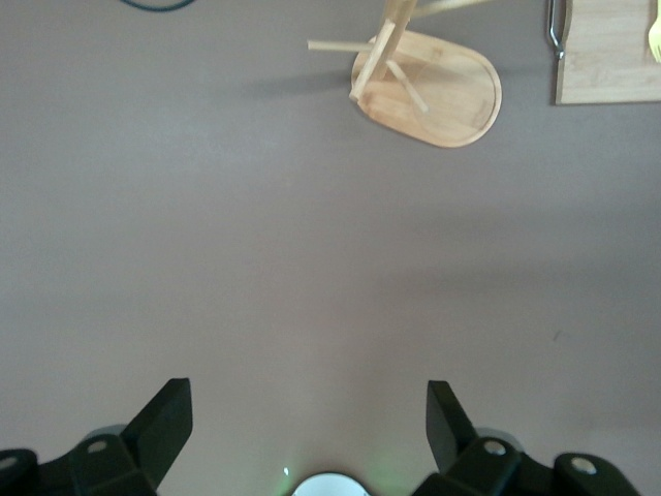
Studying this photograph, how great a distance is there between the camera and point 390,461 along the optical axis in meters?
0.705

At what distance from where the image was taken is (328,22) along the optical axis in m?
0.564

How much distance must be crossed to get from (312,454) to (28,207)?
623mm

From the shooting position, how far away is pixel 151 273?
2.117ft

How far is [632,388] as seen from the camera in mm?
664

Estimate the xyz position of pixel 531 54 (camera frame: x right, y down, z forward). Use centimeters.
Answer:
(28.1, -28.2, 56.5)

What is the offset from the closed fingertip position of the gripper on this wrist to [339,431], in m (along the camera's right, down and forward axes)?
(0.020, 0.250, 0.531)

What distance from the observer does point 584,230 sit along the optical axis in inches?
24.17

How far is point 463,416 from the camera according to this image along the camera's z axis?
0.398ft

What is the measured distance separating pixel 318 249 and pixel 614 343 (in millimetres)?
507

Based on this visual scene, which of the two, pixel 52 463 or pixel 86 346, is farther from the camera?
pixel 86 346

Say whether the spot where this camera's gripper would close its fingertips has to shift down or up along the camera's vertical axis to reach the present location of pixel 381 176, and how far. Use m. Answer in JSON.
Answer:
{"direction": "up", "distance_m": 0.177}

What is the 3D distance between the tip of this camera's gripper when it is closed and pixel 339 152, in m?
0.485

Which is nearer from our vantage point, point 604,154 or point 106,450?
point 106,450

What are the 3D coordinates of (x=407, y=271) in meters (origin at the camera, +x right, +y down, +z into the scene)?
(0.116, 0.030, 0.634)

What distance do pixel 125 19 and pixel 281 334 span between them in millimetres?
524

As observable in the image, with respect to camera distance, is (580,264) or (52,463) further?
(580,264)

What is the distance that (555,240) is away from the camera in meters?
0.618

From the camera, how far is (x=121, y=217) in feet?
2.060

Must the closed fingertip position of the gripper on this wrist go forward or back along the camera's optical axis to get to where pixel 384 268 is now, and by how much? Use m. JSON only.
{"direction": "forward", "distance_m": 0.470}

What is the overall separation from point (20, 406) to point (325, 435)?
54.2cm

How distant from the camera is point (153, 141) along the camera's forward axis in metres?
0.603

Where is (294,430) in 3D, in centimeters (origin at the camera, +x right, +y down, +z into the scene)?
(-6.8, 31.1, 69.7)

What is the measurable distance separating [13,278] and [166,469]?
0.706m

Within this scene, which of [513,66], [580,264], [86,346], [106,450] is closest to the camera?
[106,450]

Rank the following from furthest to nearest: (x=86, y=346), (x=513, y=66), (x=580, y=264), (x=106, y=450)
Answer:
1. (x=86, y=346)
2. (x=580, y=264)
3. (x=513, y=66)
4. (x=106, y=450)

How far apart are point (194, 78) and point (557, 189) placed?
566 mm
